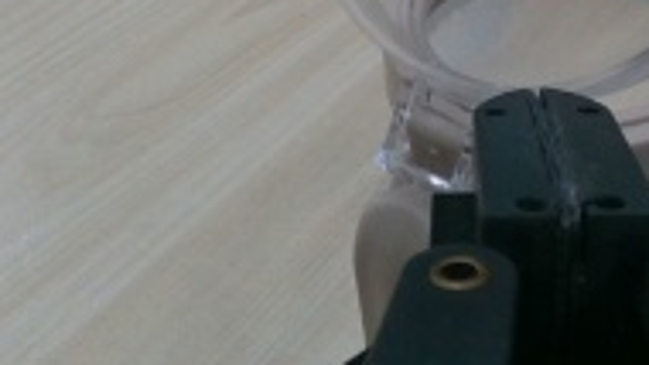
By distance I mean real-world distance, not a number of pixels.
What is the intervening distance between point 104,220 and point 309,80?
0.280 ft

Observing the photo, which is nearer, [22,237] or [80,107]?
[22,237]

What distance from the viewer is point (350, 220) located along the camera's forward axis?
24.3 centimetres

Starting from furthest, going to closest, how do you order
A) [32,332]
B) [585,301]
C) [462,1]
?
1. [32,332]
2. [462,1]
3. [585,301]

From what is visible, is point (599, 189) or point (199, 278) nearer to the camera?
point (599, 189)

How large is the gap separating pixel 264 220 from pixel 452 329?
18.6cm

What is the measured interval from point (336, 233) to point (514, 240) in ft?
0.533

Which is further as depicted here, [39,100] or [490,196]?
[39,100]

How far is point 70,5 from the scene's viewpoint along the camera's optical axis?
338 millimetres

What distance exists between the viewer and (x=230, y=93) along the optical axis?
0.947 ft

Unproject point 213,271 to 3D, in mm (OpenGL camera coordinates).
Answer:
(-32, -26, -240)

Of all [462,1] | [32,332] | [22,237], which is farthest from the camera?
[22,237]

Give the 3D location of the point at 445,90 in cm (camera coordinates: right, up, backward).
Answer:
(1.9, 1.4, -11.3)

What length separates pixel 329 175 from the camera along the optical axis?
0.839 ft

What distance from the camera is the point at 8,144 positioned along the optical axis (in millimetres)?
288

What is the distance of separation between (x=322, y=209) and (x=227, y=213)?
3.1 centimetres

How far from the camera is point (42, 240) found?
10.17 inches

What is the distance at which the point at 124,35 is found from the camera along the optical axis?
31.9cm

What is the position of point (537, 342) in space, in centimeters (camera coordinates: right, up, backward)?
(2.3, -1.8, -8.0)

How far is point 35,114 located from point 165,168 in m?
0.061

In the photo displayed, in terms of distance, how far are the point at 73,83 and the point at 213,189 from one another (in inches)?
3.30

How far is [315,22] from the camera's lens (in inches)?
12.14

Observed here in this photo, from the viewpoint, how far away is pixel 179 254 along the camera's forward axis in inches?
9.69
